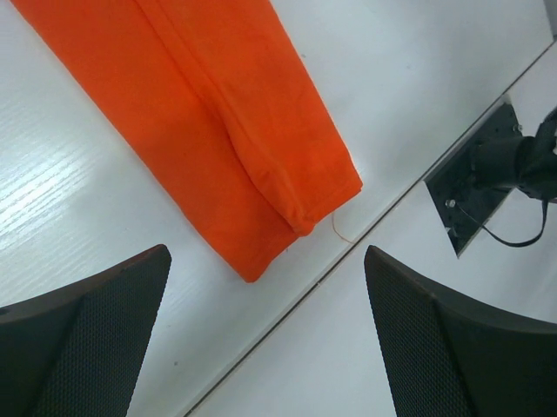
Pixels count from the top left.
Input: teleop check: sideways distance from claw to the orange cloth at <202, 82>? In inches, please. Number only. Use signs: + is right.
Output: -2.3
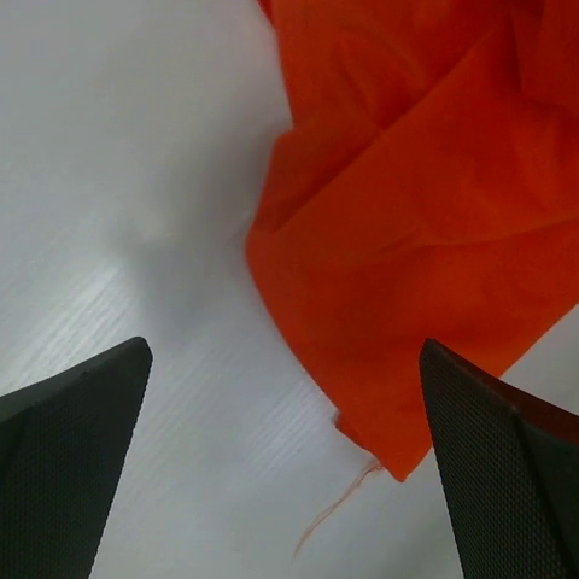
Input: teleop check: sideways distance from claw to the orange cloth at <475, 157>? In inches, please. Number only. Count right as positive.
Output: +4.2
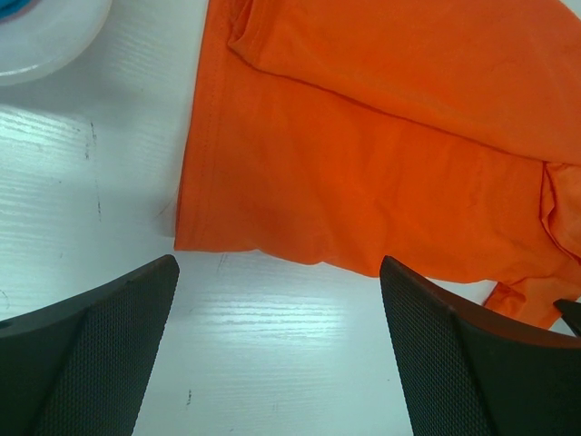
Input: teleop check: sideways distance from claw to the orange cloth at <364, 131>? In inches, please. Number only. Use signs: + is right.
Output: +2.4
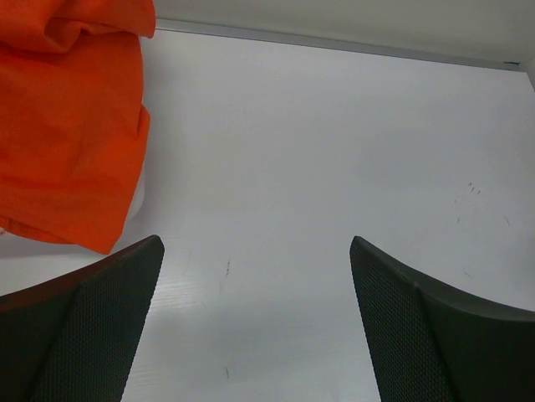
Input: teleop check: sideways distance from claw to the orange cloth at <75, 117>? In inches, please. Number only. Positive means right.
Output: -6.7
